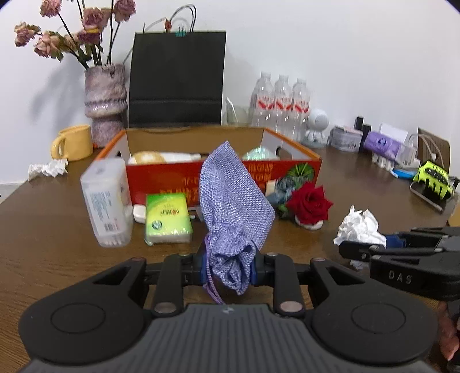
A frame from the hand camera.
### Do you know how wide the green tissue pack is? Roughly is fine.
~5 cm

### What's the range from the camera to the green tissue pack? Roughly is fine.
~23 cm

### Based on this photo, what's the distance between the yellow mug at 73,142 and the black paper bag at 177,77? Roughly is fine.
~31 cm

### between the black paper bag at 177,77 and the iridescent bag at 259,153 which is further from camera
the black paper bag

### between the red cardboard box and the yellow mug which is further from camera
the yellow mug

